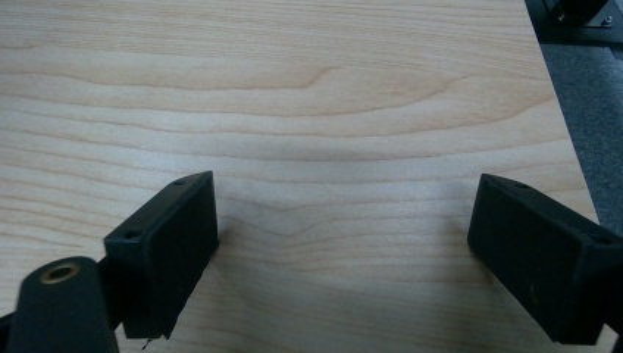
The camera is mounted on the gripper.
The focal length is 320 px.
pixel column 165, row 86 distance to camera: 13.2 centimeters.
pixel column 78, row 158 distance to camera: 11.6 centimeters.
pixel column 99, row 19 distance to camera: 15.2 centimeters.
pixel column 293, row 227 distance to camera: 10.4 centimeters.
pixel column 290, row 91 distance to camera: 13.0 centimeters.
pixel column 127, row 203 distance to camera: 10.7 centimeters.
